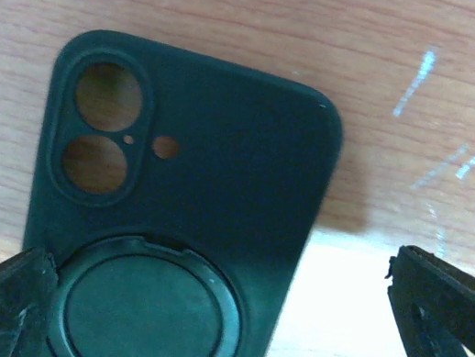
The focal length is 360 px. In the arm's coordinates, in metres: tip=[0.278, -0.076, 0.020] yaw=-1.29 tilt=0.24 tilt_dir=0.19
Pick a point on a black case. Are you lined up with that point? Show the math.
Black case: pixel (176, 262)
Spot straight below the gripper: (221, 266)
Gap right in the picture ≈ -0.012 m
Gap up in the picture ≈ 0.001 m
Picture right, in the arm's axes = (cos(yaw), sin(yaw)) = (cos(-1.29), sin(-1.29)) = (0.277, -0.961)
Picture up, in the arm's axes = (-sin(yaw), cos(yaw)) = (0.961, 0.277)
Move = gap right · picture right + gap up · picture up = -0.012 · (0.277, -0.961) + 0.001 · (0.961, 0.277) = (-0.002, 0.012) m
Goal = tip + move = (0.278, -0.076) + (-0.002, 0.012) = (0.276, -0.064) m
Length of the move = √((-0.002)² + 0.012²) = 0.012 m
Lined up (within 0.02 m)? 0.012 < 0.02, so yes
